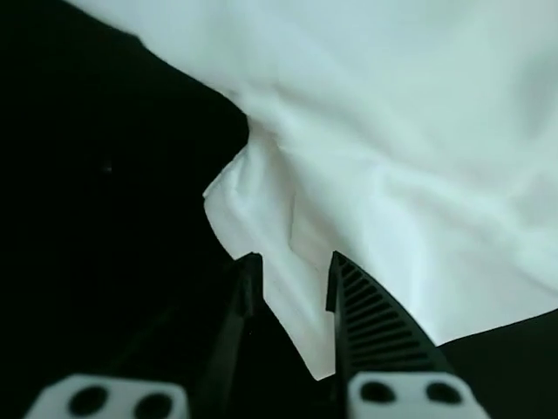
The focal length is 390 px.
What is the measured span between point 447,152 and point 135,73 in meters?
0.12

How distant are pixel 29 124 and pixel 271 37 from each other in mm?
95

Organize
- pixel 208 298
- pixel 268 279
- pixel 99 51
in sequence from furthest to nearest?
pixel 268 279 → pixel 99 51 → pixel 208 298

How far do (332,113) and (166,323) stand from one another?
0.09 m

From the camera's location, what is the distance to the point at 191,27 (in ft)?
0.43

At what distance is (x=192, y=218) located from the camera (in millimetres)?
162

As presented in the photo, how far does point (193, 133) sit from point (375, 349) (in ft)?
0.33

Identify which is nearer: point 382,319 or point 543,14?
point 382,319

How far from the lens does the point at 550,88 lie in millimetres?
138

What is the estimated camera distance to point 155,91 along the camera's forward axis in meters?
0.14

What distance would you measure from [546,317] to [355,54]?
145 mm

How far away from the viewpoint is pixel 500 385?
0.20m

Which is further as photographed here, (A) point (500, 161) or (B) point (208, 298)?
(A) point (500, 161)

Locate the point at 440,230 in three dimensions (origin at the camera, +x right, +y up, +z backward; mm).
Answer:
(67, -11, -161)

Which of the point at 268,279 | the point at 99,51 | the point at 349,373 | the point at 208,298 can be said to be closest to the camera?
the point at 349,373

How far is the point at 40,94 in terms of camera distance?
14.4 centimetres

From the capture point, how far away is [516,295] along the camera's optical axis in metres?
0.17

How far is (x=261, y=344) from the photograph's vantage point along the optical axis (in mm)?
186

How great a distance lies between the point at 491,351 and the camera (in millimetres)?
186

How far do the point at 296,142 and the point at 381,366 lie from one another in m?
0.08

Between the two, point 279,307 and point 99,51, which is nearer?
point 99,51

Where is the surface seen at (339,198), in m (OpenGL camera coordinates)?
(0.024, 0.002, -0.147)

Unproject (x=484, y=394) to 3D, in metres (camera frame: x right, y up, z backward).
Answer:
(0.104, -0.095, -0.197)
